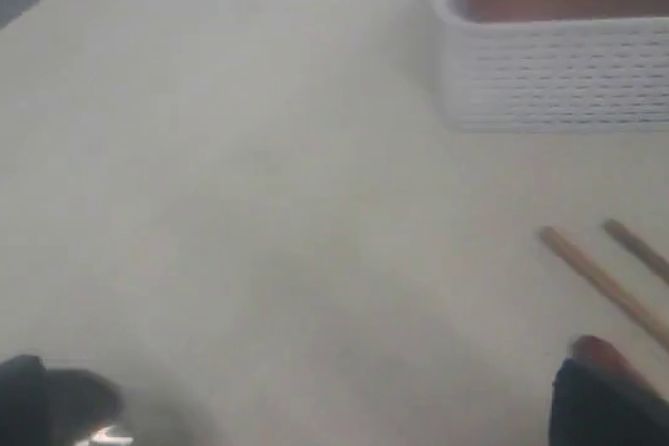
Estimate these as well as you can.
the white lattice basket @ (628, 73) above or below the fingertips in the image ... above
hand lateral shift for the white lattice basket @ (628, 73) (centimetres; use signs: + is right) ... 15
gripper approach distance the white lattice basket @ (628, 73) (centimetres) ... 20
